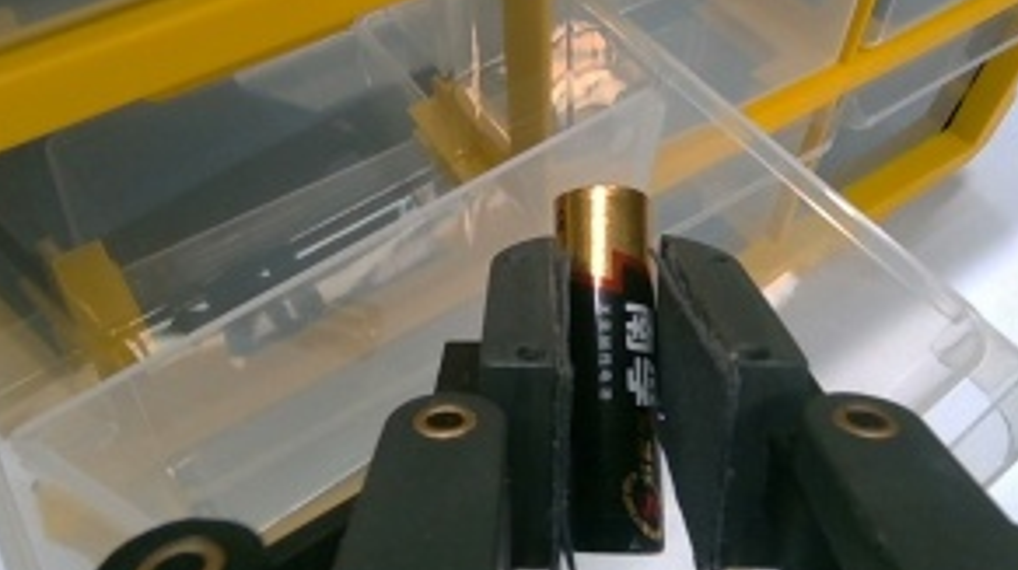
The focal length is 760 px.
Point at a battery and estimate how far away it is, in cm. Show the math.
Position in the image: (596, 211)
Edge pixels: (602, 186), (618, 549)
Apparent size = √((618 - 602)² + (549 - 186)²) = 363 px
Actual size ≈ 4.4 cm
Depth = focal length × actual size / apparent size = 760 × 4.4 / 363 = 9.2 cm
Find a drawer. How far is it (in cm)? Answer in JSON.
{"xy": [159, 421], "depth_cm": 11.2}
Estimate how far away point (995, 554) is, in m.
0.05
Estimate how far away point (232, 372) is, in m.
0.12
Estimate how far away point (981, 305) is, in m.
0.33
